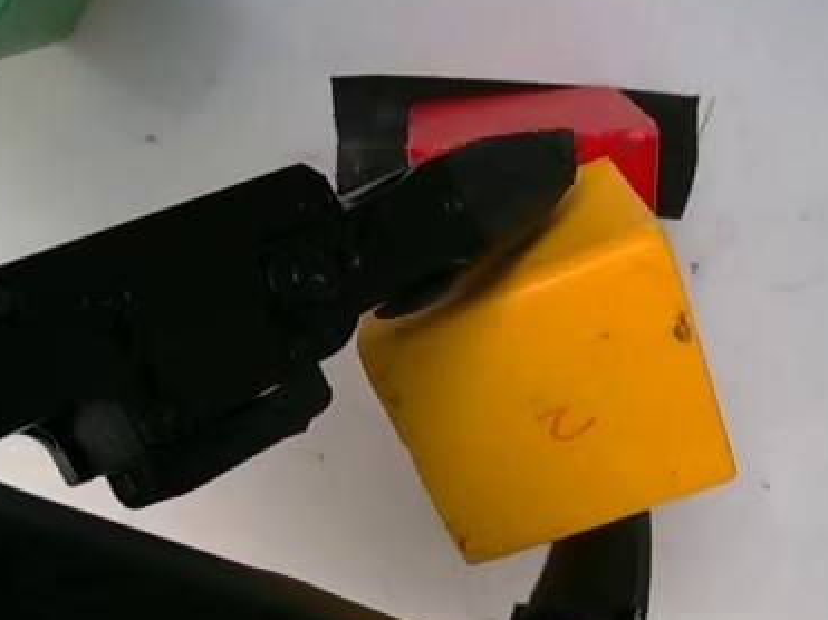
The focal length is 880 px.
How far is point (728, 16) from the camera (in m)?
0.196
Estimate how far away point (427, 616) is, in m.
0.289
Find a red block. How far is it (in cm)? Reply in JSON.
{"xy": [610, 128], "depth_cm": 16.4}
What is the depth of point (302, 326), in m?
0.095
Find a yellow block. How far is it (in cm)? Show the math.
Position in the image: (552, 400)
Opposite edges: (410, 452), (689, 306)
Apparent size = √((689 − 410)² + (452 − 306)²) = 315 px
Real size ≈ 4.7 cm
Distance from the camera = focal length × real size / apparent size = 880 × 4.7 / 315 = 13.1 cm
